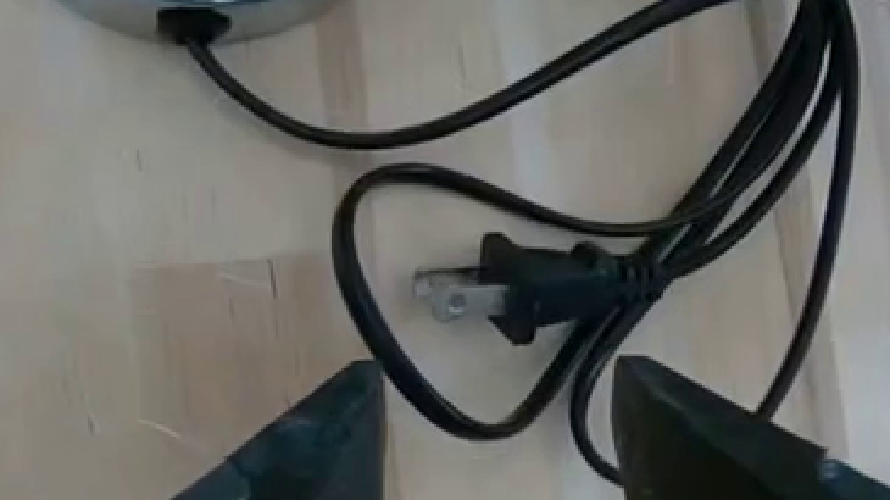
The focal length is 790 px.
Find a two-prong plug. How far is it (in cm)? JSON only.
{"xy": [530, 289], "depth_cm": 16.5}
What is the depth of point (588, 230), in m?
0.186
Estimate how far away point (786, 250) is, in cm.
21.1
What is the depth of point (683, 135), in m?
0.202
